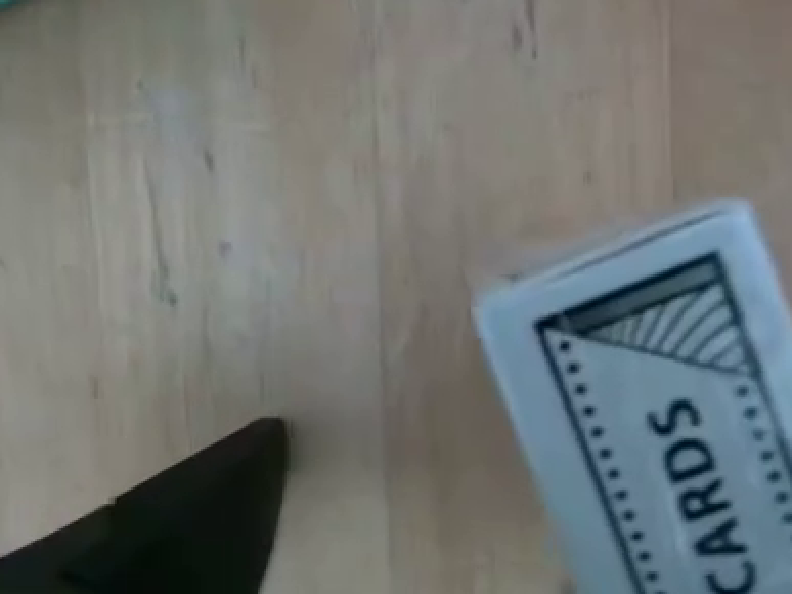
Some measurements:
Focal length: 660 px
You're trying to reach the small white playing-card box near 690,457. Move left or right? Right
